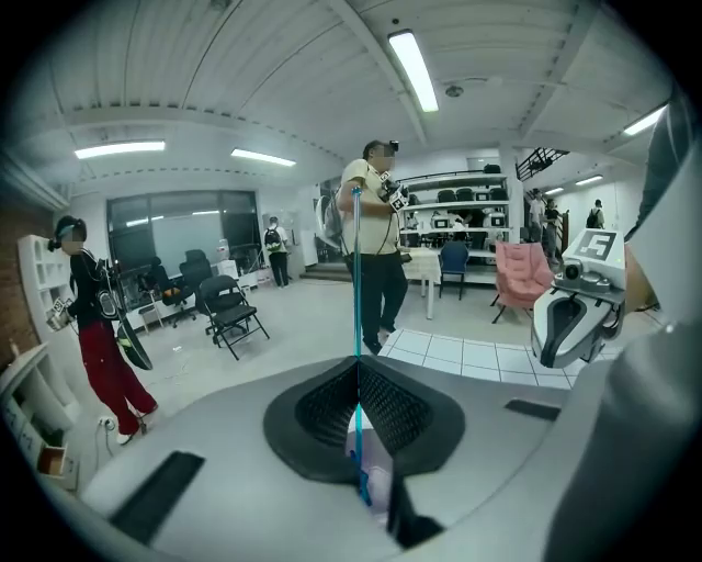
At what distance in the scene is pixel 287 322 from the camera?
7.206 ft

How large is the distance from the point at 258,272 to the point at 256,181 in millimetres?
2484

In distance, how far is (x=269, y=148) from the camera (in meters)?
2.523

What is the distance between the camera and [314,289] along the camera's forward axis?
3.563m

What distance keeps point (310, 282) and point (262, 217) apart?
2.273 m

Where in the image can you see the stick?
(357, 276)

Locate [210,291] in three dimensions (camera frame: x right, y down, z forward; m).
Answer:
(-1.578, 0.162, 1.482)

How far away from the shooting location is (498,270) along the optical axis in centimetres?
155.7

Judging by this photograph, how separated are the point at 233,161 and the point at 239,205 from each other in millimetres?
1271

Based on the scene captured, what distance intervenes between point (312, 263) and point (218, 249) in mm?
2760

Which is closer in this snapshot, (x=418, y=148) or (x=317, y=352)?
(x=317, y=352)

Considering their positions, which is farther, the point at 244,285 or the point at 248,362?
the point at 244,285

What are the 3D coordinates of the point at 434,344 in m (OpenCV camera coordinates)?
(0.175, 0.146, 0.324)

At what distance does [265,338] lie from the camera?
1818 mm

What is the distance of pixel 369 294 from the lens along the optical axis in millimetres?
1335

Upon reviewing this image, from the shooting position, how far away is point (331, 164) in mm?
3715

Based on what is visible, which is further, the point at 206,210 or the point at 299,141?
the point at 206,210

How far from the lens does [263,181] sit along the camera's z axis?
3908 mm
